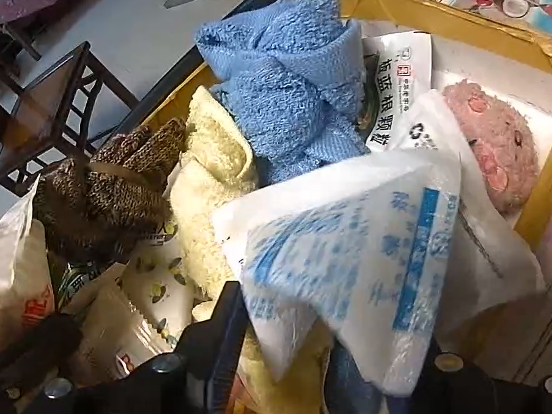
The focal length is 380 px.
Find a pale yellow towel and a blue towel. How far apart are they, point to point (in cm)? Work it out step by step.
Pale yellow towel: pixel (213, 159), depth ≈ 14.5 cm
Blue towel: pixel (286, 86), depth ≈ 13.5 cm
Difference across the image ≈ 3.9 cm
Depth difference = 14.5 - 13.5 = 1.0 cm
Total distance = sqrt(difference across the image^2 + depth difference^2) = sqrt(3.9^2 + 1.0^2) = 4.0 cm
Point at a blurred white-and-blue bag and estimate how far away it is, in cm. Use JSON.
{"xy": [360, 257], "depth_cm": 9.1}
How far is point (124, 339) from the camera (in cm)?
14.1
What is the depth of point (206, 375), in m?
0.074
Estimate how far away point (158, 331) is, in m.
0.147
